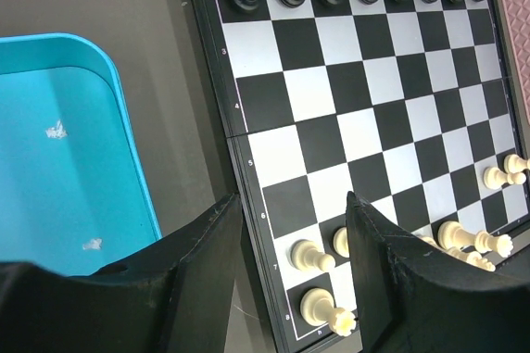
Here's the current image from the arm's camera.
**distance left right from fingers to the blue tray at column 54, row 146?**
left: 133 millimeters

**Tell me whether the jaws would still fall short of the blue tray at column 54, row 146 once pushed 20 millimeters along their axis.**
yes

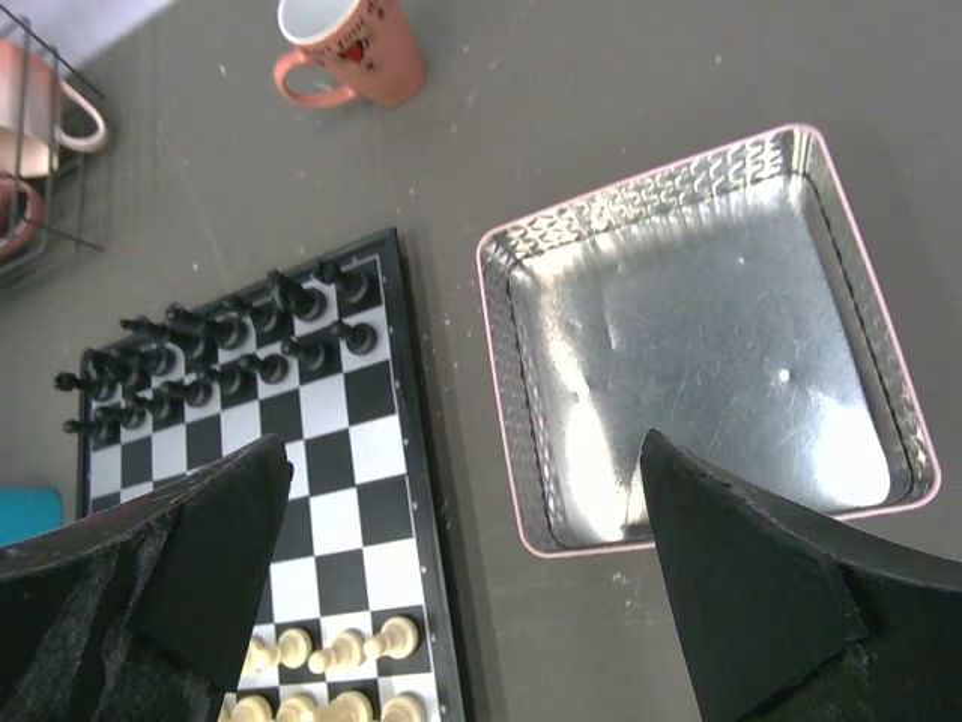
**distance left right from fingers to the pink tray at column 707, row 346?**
right: 121 millimeters

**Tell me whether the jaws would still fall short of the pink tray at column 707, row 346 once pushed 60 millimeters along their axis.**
yes

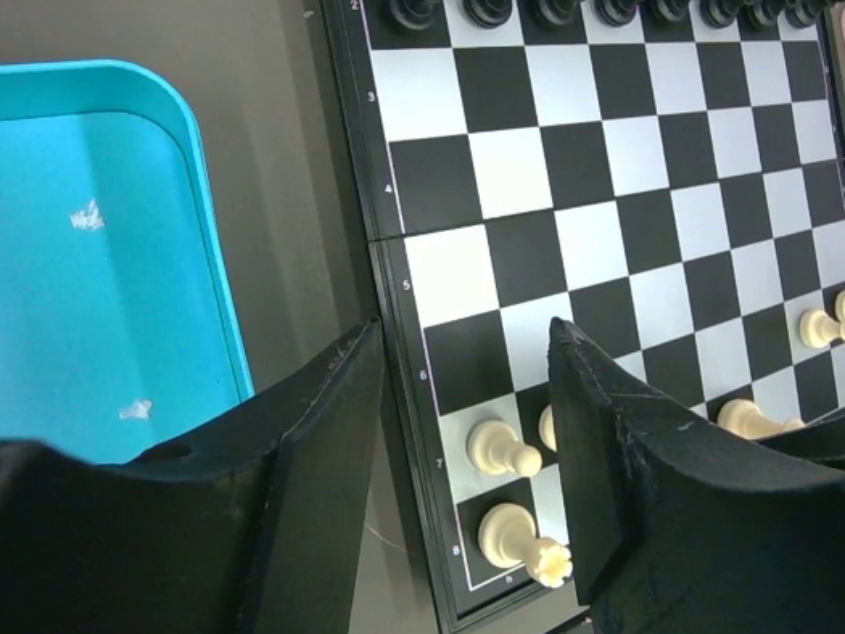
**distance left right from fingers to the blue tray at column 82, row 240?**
left: 127 millimeters

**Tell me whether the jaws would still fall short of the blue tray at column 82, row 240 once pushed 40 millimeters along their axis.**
yes

